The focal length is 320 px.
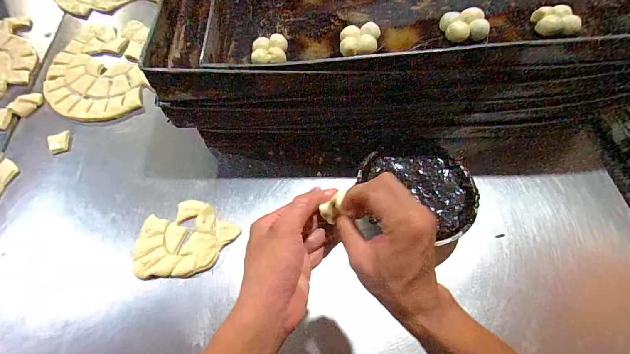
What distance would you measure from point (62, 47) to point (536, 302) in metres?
1.17

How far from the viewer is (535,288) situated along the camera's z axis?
555 mm

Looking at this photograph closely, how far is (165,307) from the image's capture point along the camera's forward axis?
1.750 feet

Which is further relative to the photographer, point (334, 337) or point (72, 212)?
point (72, 212)

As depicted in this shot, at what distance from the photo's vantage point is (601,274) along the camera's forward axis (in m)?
0.56

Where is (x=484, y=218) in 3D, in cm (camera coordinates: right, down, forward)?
(32.1, 7.9, 61.4)

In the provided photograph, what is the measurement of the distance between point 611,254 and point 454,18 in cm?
49.7

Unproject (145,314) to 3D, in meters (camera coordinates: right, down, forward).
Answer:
(-0.275, 0.222, 0.524)

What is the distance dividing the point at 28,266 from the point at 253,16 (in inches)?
23.71

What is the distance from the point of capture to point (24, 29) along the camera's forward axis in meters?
0.84

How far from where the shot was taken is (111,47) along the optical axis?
80.9 centimetres

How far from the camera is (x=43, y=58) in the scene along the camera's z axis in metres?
0.79

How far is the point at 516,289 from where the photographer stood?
1.820 ft

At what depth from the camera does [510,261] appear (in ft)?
1.87

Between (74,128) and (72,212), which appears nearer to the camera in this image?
(72,212)

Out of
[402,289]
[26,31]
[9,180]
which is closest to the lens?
[402,289]

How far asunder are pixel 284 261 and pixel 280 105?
422mm

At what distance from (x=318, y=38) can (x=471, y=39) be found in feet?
0.85

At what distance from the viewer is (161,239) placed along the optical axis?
1.848 feet

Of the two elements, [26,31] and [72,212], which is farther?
[26,31]

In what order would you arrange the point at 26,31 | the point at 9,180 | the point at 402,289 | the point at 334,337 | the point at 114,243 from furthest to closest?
the point at 26,31 > the point at 9,180 > the point at 114,243 > the point at 334,337 > the point at 402,289

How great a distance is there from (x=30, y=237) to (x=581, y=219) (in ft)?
3.33

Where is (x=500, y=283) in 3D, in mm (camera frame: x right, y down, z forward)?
(321, 184, 558)
